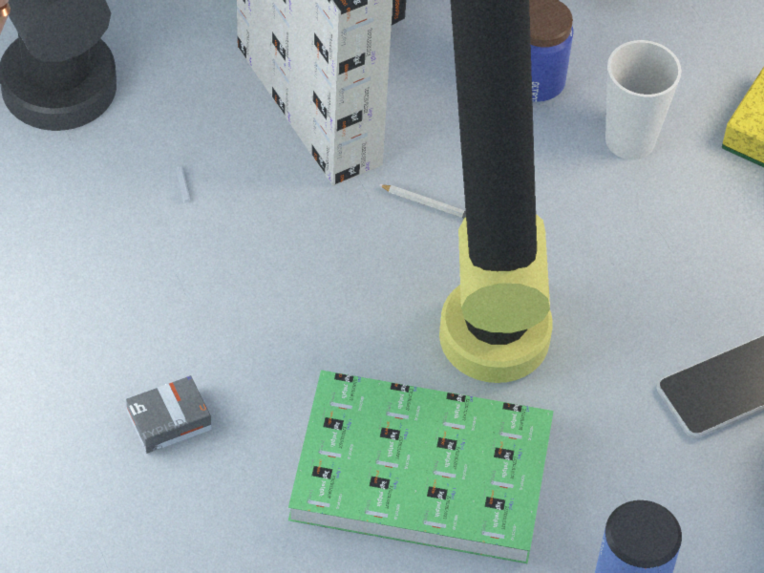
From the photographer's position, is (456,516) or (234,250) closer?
(456,516)

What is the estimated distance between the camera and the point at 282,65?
2379 millimetres

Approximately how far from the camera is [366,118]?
232.6cm

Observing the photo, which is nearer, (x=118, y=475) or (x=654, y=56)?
(x=118, y=475)

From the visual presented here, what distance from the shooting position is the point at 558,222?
237.2cm

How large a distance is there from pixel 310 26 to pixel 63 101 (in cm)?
29.4

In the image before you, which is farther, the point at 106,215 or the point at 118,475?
the point at 106,215

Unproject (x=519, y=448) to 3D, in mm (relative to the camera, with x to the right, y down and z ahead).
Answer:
(126, 149, 2191)

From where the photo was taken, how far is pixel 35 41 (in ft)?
7.54

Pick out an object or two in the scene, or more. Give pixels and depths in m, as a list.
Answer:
- pencil [425,201]: 2.372 m
- box [168,413]: 2.196 m

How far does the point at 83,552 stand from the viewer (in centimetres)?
214.1

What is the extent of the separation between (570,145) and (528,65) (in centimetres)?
49.7

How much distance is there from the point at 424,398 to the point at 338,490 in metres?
0.13

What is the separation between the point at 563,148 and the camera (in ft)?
7.96

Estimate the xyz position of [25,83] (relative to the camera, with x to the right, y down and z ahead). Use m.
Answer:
(-0.360, -0.205, 2.404)

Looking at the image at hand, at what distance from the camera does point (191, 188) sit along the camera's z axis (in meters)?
2.38

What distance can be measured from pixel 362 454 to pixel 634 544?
0.943ft

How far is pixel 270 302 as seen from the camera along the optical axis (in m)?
2.30
